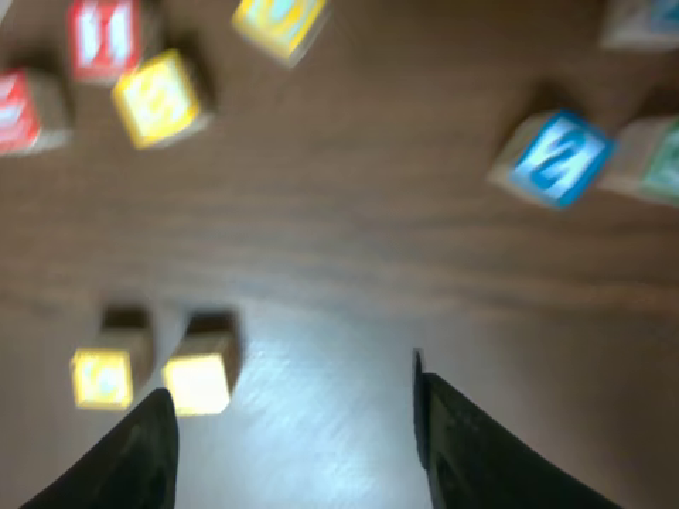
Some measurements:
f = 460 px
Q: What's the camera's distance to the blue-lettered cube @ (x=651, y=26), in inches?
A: about 7.2 inches
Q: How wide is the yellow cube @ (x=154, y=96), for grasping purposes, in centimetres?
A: about 3.5 centimetres
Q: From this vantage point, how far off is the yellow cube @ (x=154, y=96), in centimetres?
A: about 20.4 centimetres
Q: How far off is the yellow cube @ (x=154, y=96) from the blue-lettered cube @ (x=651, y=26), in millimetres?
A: about 207 millimetres
